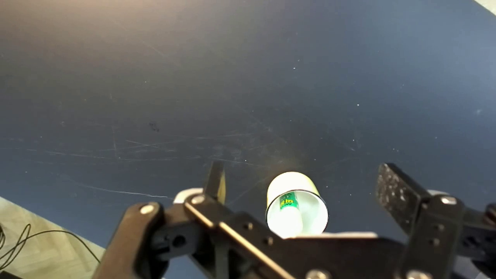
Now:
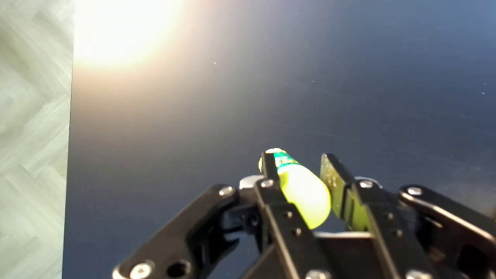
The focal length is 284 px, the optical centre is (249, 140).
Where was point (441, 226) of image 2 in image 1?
on the gripper
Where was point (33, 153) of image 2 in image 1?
out of view
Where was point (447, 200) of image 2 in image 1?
on the gripper
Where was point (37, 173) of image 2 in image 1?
out of view
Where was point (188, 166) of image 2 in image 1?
[24, 28]
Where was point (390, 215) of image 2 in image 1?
on the gripper
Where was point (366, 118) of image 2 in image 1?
[192, 49]
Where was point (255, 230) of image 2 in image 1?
on the gripper
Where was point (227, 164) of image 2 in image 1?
[60, 40]
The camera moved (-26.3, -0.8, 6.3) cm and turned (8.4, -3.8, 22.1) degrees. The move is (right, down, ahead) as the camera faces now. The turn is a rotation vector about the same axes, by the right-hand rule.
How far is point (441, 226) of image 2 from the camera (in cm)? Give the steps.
Same point in image 1: it moves with the camera, so can't triangulate
Estimated depth ≈ 10.6 cm
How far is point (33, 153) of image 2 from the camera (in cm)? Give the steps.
Same point in image 1: out of view, so can't triangulate
Estimated depth ≈ 134.5 cm
